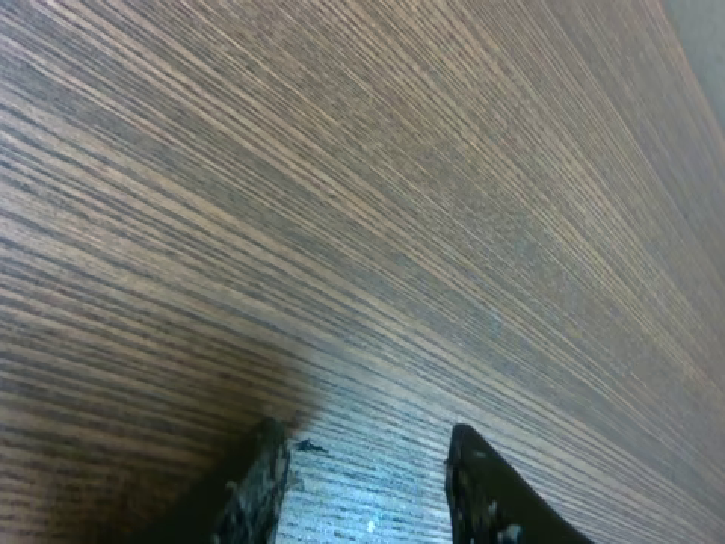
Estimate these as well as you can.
depth reading for the spot at pixel 166,295 (cm) ... 9.1
depth reading for the spot at pixel 82,253 (cm) ... 8.3
depth at the spot at pixel 432,68 (cm) ... 14.2
the spot at pixel 620,342 range from camera (cm) ... 20.4
camera-to-spot at pixel 61,333 distance (cm) ... 8.0
line length the spot at pixel 527,263 to the spot at pixel 166,295 (cm) ... 11.8
